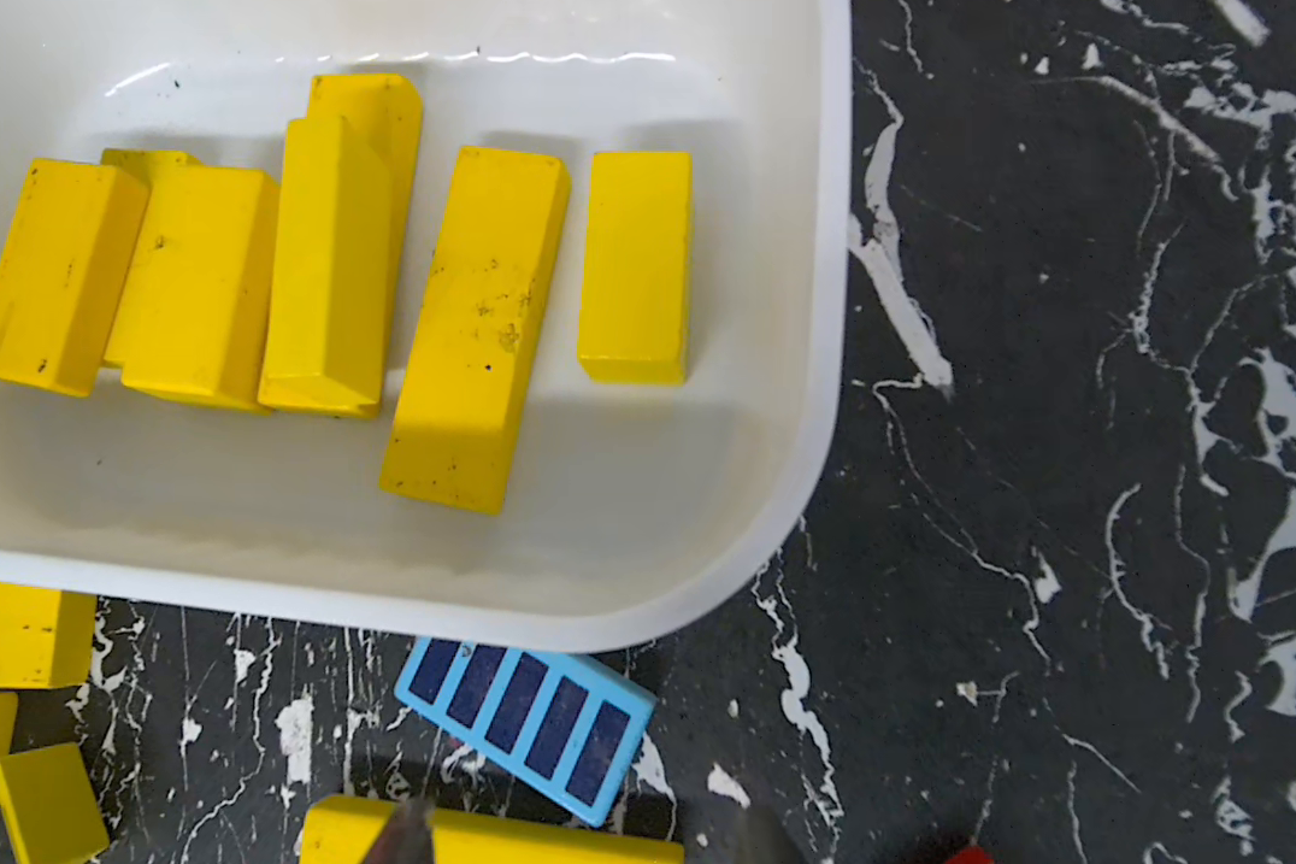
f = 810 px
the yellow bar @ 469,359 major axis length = 8.8 centimetres.
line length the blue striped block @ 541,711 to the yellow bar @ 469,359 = 8.2 centimetres.
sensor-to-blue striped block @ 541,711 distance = 19.1 centimetres.
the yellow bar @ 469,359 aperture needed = 3.1 centimetres.
